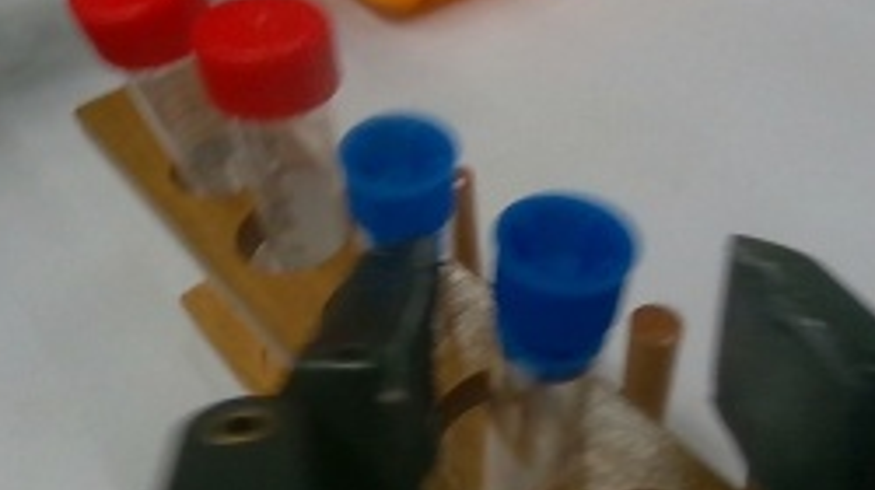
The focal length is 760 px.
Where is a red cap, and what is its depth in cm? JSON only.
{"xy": [264, 40], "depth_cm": 10.8}
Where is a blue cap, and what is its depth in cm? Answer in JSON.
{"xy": [568, 306], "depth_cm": 8.1}
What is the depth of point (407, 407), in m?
0.073
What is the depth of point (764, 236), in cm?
25.6
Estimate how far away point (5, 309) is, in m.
0.255
